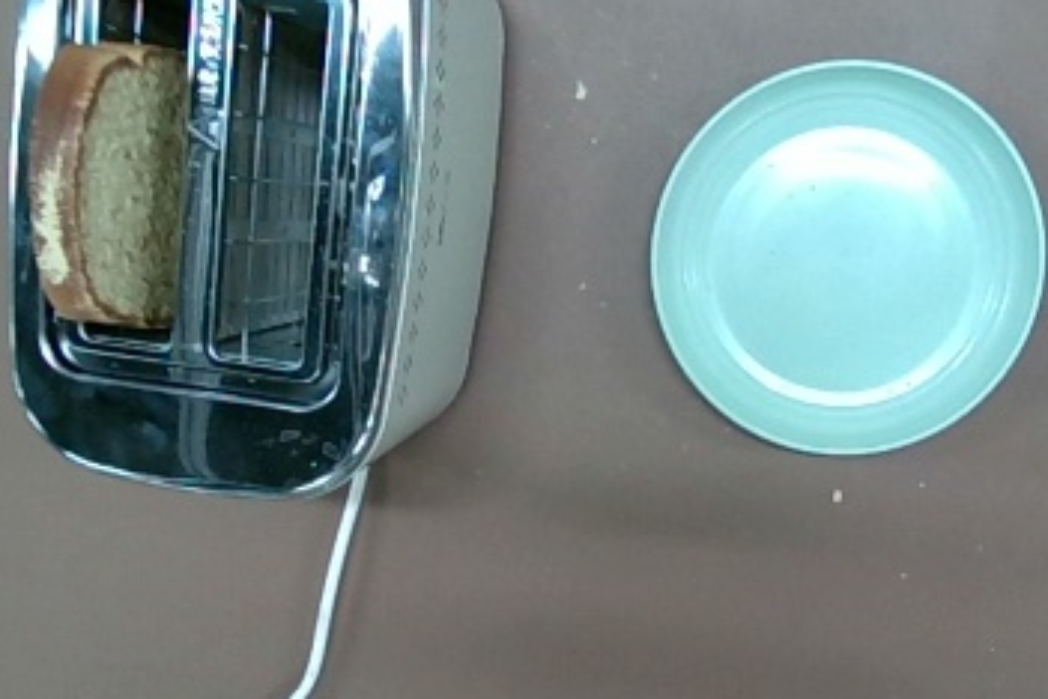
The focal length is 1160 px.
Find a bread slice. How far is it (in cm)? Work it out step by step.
Location: (114, 103)
Edge pixels: (99, 322), (112, 45)
Size in pixels = √((112 − 99)² + (322 − 45)²) = 277 px
Actual size ≈ 9.9 cm
Depth = focal length × actual size ÷ size in pixels = 1160 × 9.9 ÷ 277 = 41.5 cm
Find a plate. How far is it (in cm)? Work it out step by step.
Location: (849, 228)
Edge pixels: (652, 256), (1043, 256)
Size in pixels = 1043 − 652 = 391 px
Actual size ≈ 19.7 cm
Depth = focal length × actual size ÷ size in pixels = 1160 × 19.7 ÷ 391 = 58.4 cm
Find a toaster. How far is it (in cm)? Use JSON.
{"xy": [332, 25], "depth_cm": 42.2}
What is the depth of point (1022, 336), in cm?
58.7
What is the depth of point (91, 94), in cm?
40.1
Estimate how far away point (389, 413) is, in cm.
46.6
